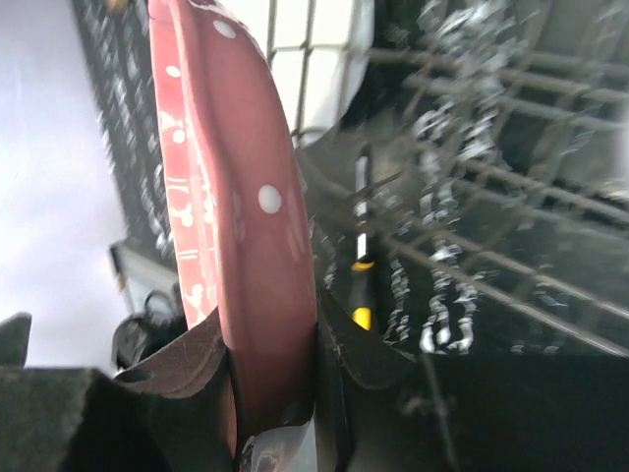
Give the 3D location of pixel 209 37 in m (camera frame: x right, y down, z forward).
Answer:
(-0.025, -0.046, 0.098)

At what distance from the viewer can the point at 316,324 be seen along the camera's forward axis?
108 mm

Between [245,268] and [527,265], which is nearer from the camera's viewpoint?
[245,268]

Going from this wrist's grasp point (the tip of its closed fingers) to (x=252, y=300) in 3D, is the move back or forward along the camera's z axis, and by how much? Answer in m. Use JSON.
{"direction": "back", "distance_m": 0.056}

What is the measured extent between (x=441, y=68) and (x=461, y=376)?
0.293 metres

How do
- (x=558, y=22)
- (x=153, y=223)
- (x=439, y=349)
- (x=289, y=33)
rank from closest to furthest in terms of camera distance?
(x=558, y=22)
(x=289, y=33)
(x=439, y=349)
(x=153, y=223)

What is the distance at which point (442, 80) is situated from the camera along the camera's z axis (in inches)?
11.48

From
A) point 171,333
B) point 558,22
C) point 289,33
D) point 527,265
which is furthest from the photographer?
point 171,333

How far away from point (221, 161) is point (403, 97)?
0.836 ft

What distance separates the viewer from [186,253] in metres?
0.251

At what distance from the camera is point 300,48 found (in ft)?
0.917

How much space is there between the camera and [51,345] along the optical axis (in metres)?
0.748

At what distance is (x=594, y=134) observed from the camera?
24.7 centimetres

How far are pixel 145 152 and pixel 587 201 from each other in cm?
53.6

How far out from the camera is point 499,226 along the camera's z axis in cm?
30.1

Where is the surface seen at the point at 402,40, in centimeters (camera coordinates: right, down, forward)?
(6.1, -13.6, 30.1)

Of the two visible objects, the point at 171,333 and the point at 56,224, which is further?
the point at 56,224

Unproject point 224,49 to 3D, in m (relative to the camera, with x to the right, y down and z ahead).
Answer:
(-0.021, -0.044, 0.099)

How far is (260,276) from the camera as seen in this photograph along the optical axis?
9.4 centimetres

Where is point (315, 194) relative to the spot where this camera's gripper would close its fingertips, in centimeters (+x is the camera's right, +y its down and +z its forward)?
(1.3, -6.0, 25.7)

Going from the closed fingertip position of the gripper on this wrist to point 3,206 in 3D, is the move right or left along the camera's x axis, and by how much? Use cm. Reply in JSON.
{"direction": "left", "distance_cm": 48.6}

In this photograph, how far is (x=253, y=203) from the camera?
0.092 m

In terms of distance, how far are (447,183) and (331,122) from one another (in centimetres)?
9.5

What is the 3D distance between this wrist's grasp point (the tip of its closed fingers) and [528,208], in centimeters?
20.6

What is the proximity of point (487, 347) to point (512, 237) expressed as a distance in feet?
0.312

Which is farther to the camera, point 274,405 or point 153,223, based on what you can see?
point 153,223
